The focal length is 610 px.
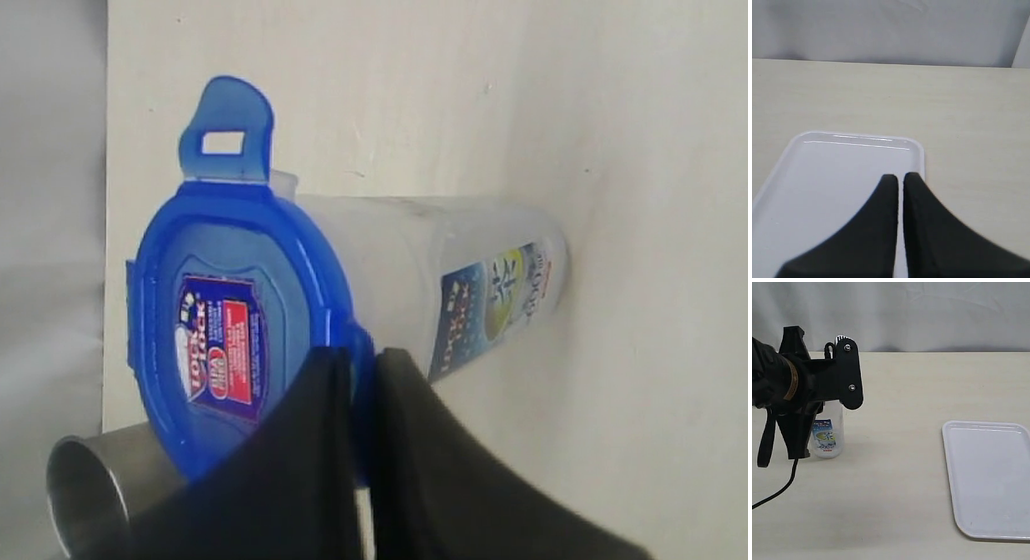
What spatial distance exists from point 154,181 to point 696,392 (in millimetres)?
382

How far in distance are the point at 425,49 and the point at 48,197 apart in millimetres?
334

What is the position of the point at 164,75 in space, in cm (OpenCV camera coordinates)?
(-14.8, -14.5, 43.1)

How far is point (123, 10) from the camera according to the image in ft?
1.467

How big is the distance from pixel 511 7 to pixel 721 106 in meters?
0.096

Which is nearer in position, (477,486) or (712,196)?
(477,486)

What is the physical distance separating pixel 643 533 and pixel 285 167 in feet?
0.880

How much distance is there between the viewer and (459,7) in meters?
0.284

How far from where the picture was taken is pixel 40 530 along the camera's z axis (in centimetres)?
54.6

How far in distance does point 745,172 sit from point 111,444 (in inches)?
12.39

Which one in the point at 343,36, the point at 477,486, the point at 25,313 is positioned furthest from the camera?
the point at 25,313

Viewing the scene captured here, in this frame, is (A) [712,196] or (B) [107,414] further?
(B) [107,414]

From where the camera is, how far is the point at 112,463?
0.313 metres

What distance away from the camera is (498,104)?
0.281 m

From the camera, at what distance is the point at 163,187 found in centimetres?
45.7

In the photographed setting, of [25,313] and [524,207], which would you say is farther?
[25,313]

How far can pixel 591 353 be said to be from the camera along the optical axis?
0.277 m

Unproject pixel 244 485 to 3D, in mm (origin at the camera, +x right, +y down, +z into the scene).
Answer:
(-15, 23, 71)

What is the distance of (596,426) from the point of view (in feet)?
0.925

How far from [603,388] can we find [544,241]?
7.8 centimetres

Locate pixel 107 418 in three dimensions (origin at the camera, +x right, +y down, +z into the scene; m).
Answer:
(-0.241, 0.125, 0.564)

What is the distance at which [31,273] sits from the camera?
48.3 centimetres

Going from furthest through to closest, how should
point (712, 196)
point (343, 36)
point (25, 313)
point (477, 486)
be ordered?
point (25, 313) → point (343, 36) → point (712, 196) → point (477, 486)
